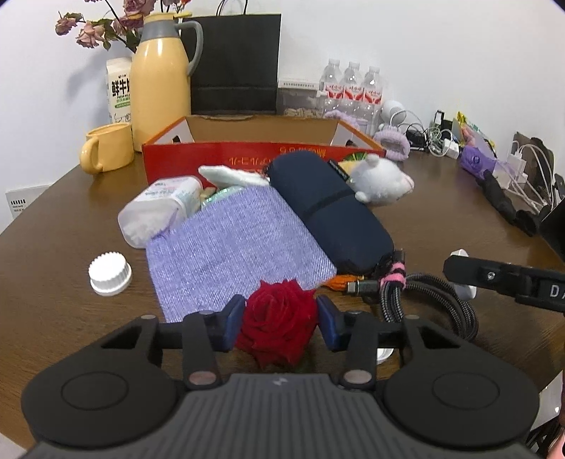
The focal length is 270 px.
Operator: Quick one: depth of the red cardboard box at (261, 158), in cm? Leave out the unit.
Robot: 32.2
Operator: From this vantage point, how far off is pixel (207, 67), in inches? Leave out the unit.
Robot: 21.7
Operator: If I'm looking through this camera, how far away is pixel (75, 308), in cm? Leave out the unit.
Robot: 16.2
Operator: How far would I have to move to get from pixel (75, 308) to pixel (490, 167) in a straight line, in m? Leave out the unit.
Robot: 0.793
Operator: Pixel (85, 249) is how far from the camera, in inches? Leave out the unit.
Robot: 8.9
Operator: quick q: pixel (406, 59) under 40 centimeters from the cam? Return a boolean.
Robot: False
